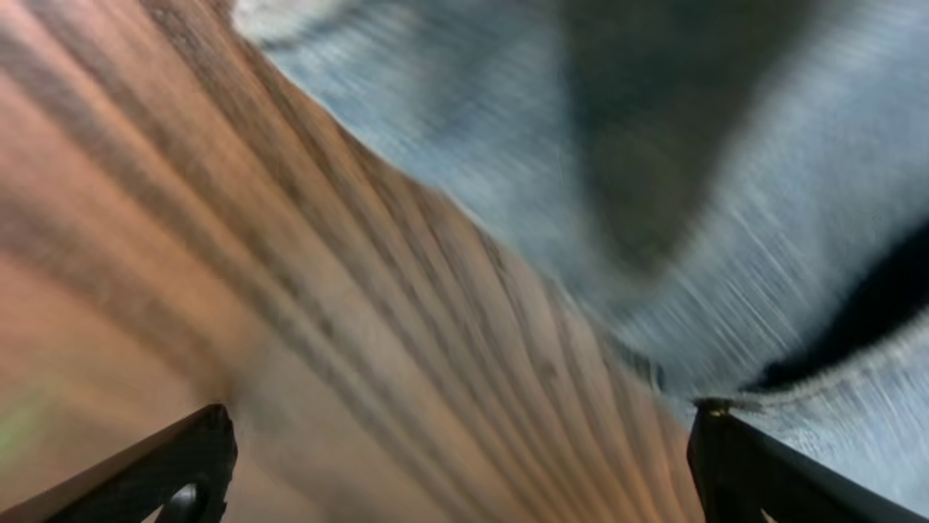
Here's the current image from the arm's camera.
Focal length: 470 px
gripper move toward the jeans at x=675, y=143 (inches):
right 1.3, up 2.2 and forward 0.1
